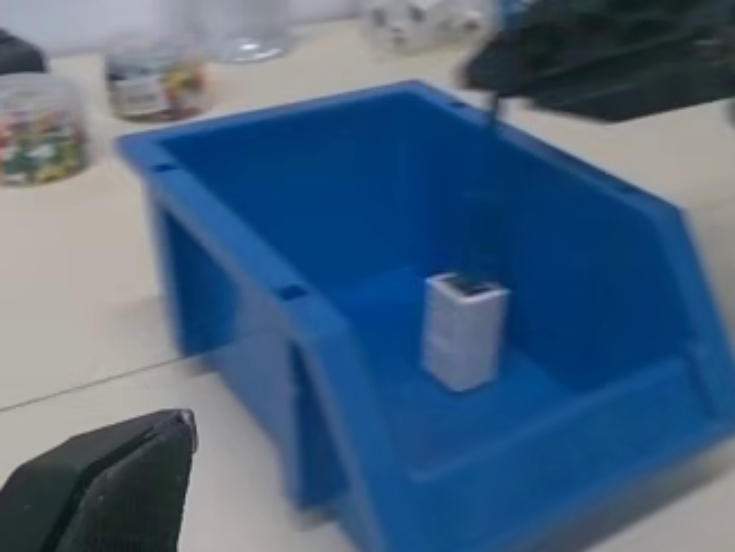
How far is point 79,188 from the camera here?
0.502 meters

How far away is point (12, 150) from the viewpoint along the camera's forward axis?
50.0 cm

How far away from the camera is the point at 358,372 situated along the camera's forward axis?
0.224 meters

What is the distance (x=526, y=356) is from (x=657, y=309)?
0.073 m

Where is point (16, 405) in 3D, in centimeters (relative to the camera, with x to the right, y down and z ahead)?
(-13.0, 4.9, 33.3)

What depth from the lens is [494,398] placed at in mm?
319

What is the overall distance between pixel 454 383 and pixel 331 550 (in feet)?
0.284

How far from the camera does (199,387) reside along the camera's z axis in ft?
1.094

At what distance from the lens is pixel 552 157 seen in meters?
0.301

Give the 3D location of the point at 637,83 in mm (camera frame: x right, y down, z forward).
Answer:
(78, -55, 256)

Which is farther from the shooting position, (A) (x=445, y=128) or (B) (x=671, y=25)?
(A) (x=445, y=128)

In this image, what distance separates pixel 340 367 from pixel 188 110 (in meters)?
0.406

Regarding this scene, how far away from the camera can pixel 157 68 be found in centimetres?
57.4

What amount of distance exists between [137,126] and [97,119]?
28 mm

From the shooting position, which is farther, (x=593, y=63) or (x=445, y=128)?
(x=445, y=128)

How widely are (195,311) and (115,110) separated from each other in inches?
11.49

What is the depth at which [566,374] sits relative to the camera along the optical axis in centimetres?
32.0

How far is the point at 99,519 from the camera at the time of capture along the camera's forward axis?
74 millimetres

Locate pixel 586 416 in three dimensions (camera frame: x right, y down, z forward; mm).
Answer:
(62, 40, 244)

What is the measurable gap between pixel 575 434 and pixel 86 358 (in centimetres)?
20.5

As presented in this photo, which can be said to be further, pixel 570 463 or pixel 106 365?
pixel 106 365
